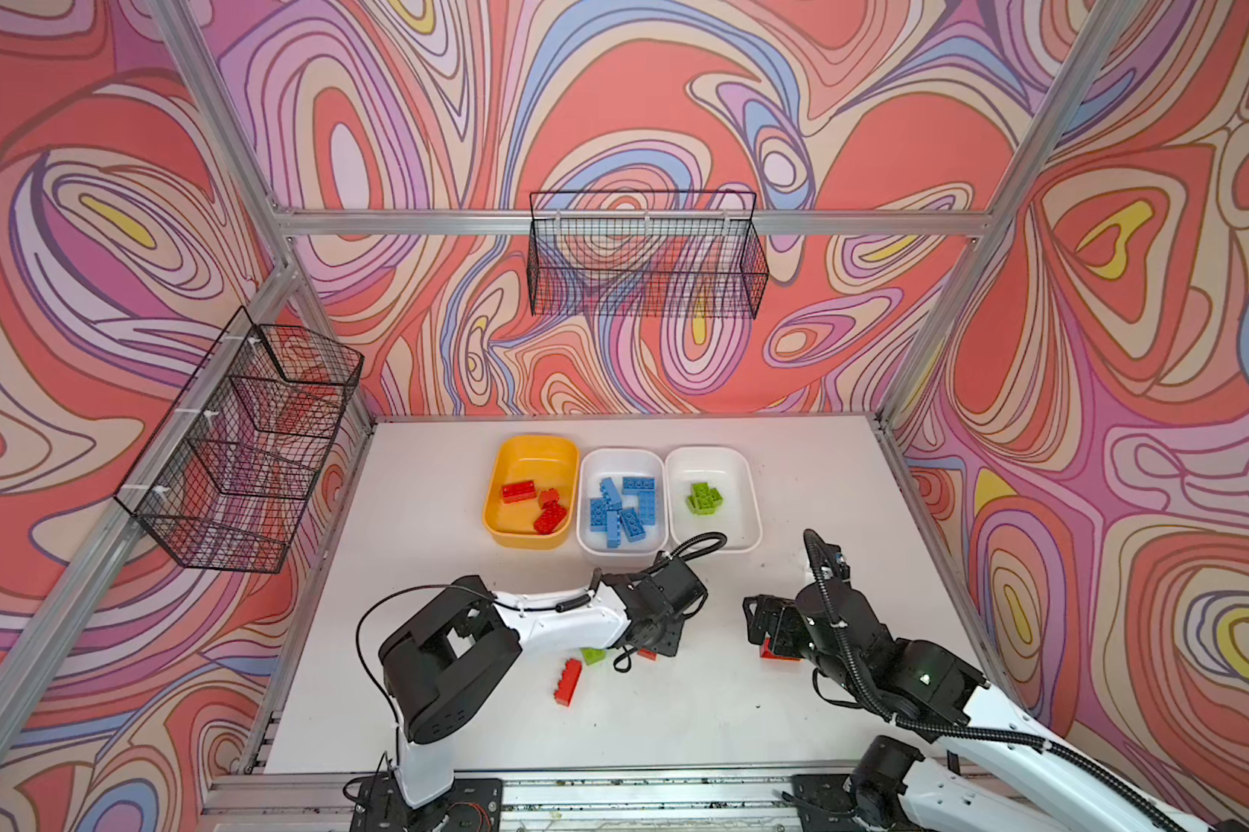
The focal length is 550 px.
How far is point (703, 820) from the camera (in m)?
0.739
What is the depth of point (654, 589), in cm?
71.0
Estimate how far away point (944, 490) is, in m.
1.089
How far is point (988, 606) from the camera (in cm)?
96.6
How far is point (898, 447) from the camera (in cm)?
125.7
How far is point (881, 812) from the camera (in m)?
0.648
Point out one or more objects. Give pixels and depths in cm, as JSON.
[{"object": "green lego", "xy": [707, 507], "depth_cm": 104.2}, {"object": "blue lego mid right", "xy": [630, 485], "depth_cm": 108.9}, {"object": "extra blue lego in bin", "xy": [632, 525], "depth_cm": 103.2}, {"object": "red lego", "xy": [569, 678], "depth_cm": 84.3}, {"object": "blue lego", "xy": [630, 522], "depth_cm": 103.2}, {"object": "blue lego left cluster", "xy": [598, 509], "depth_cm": 105.1}]
